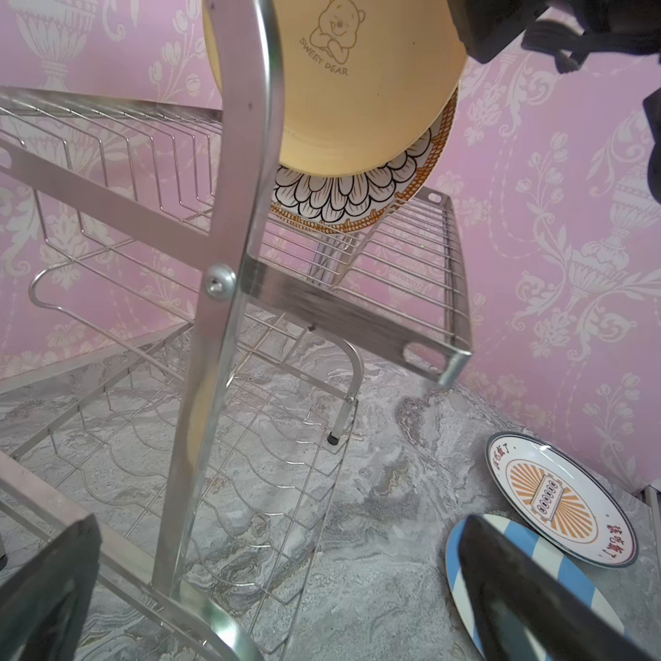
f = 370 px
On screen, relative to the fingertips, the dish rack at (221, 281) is higher.
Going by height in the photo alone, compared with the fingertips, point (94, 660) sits lower.
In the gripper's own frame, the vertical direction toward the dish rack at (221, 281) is up.
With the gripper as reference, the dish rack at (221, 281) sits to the left.
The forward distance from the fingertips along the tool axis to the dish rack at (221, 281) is 3.6 cm.
